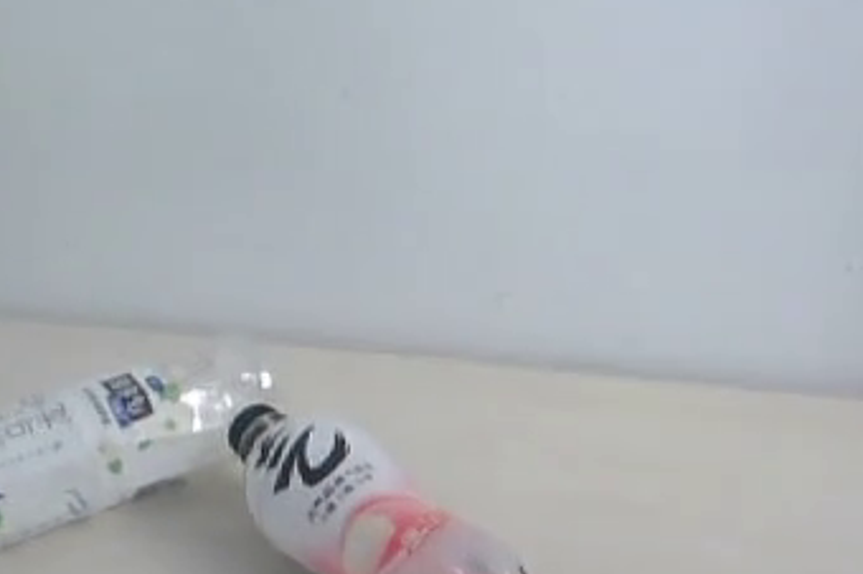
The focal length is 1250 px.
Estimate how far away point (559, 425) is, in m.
0.737
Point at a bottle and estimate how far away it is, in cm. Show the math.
Position in the image: (24, 471)
Opposite edges: (31, 396), (77, 520)
Apparent span = √((77 - 31)² + (520 - 396)²) = 132 px
Actual span ≈ 6.5 cm
Distance = focal length × actual span / apparent span = 1250 × 6.5 / 132 = 61.6 cm
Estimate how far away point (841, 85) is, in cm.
68.5
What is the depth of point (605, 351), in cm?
79.7
